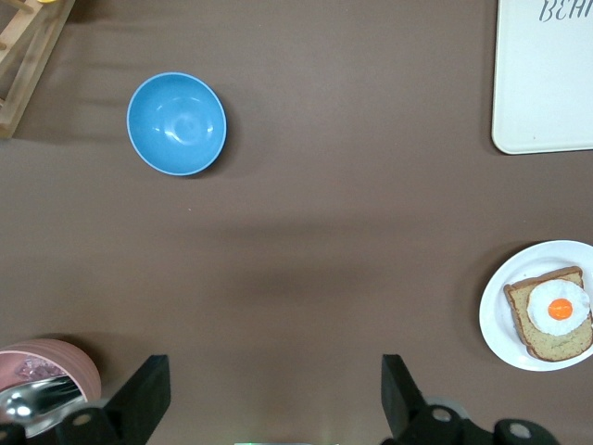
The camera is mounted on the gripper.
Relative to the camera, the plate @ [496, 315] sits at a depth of five hundred eighty-three millimetres.
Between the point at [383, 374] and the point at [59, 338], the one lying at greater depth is the point at [59, 338].
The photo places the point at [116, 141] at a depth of five hundred forty-three millimetres.
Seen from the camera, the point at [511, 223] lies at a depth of five hundred sixty-four millimetres.
